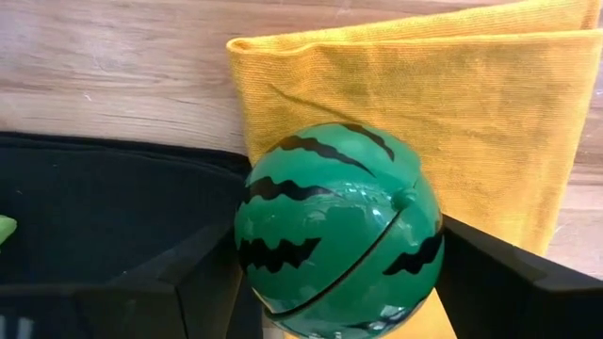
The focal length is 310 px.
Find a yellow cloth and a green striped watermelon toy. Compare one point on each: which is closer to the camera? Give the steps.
Yellow cloth: pixel (452, 104), depth ≈ 10.3 cm
Green striped watermelon toy: pixel (336, 226), depth ≈ 6.5 cm
Comparison: 6.5 < 10.3
Closer to the camera: green striped watermelon toy
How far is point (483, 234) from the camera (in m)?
0.083
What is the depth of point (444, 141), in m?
0.110
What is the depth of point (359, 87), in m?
0.100
